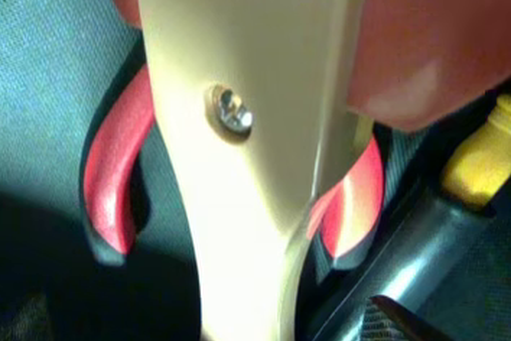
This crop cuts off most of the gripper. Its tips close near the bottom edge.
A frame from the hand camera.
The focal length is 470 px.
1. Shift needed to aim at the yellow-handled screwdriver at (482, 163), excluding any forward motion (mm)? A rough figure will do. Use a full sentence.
You point straight at the yellow-handled screwdriver at (482, 163) after moving 62 mm to the right and 28 mm up.
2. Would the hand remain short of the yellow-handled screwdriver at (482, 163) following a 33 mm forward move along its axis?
no
